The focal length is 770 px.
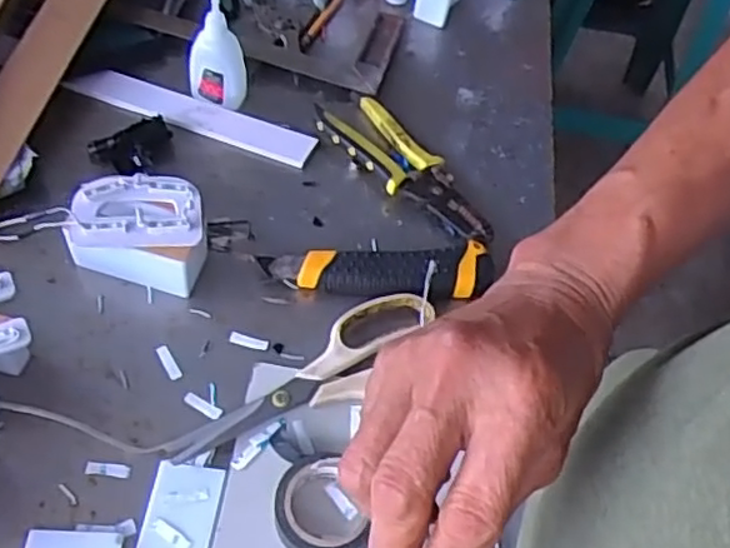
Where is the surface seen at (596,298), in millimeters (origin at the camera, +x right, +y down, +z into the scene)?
(94, 10, 311)

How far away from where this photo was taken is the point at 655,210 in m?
0.320

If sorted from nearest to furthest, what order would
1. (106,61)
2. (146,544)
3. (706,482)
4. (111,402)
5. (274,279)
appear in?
(706,482), (146,544), (111,402), (274,279), (106,61)

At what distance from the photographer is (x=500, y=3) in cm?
76.1

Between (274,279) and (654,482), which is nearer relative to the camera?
(654,482)

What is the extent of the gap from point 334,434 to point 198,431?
3.25 inches

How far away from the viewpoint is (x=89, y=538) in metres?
0.422

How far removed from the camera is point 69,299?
1.690ft

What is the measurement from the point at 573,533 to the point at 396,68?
0.487 metres

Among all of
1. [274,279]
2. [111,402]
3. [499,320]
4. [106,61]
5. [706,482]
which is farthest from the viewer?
[106,61]

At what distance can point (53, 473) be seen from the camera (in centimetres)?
44.4

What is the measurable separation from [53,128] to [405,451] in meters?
0.458

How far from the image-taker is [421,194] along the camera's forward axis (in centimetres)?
58.4

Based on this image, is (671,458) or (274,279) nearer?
(671,458)

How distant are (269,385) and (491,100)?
1.103 ft

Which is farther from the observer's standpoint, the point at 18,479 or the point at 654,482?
the point at 18,479

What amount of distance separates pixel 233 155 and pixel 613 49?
1.562 metres

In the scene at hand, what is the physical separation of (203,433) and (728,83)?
1.105 ft

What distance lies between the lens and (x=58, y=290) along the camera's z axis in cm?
51.8

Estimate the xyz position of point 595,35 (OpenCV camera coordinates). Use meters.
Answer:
(0.560, -0.578, 1.869)

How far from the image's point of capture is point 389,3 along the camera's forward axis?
72.7 centimetres

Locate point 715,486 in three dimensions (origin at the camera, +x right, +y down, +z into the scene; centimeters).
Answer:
(10.7, 6.5, 23.6)

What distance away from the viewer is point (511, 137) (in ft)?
2.123
